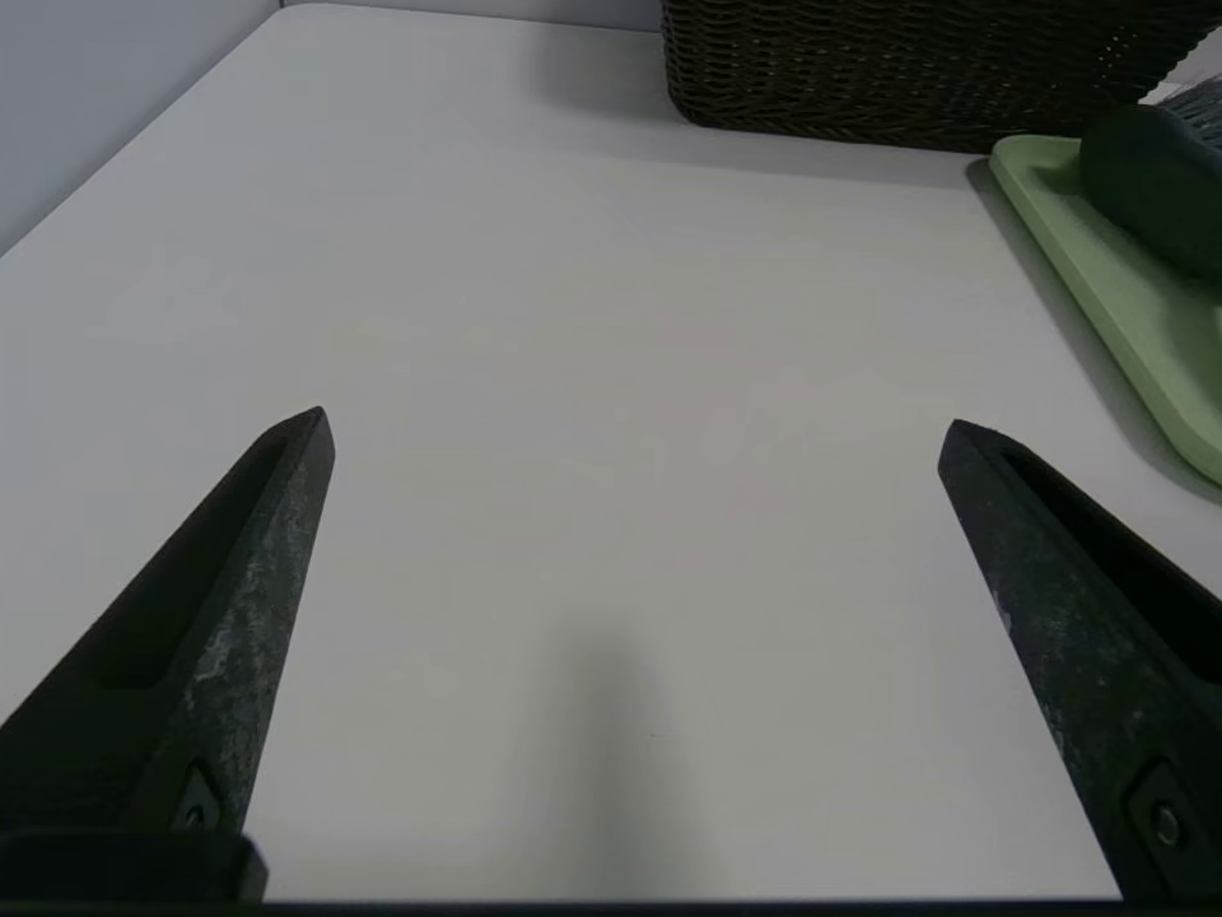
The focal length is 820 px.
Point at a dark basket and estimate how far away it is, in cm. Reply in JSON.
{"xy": [943, 74], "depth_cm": 40.1}
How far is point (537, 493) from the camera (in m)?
0.244
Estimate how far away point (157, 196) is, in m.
0.356
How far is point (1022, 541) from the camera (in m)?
0.100
